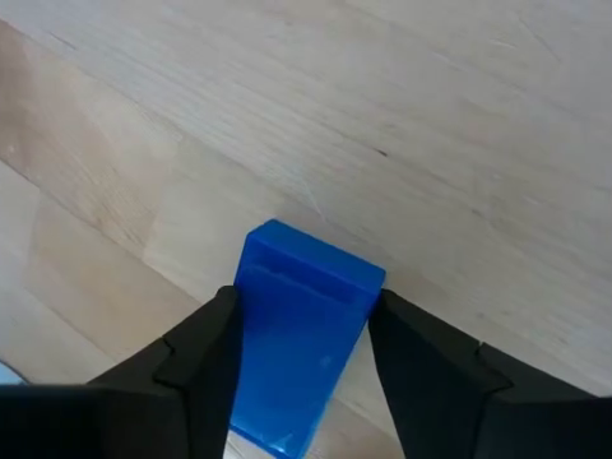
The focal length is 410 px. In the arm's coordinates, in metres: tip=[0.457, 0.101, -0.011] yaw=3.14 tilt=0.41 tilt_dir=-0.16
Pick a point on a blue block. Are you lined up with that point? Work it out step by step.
Blue block: pixel (301, 333)
Spot straight below the gripper: (305, 305)
Offset right in the picture: about 0.004 m
Offset up in the picture: about 0.001 m
Picture right, in the arm's axes = (cos(yaw), sin(yaw)) = (cos(3.14), sin(3.14)) = (-1.000, 0.002)
Picture up, in the arm's axes = (-sin(yaw), cos(yaw)) = (-0.002, -1.000)
Move = offset right * picture right + offset up * picture up = 0.004 * (-1.000, 0.002) + 0.001 * (-0.002, -1.000) = (-0.004, -0.001) m
Target = tip + move = (0.457, 0.101) + (-0.004, -0.001) = (0.453, 0.100) m
Length of the move = sqrt((-0.004)^2 + (-0.001)^2) = 0.004 m
Lined up (within 0.02 m)? 0.004 < 0.02, so yes
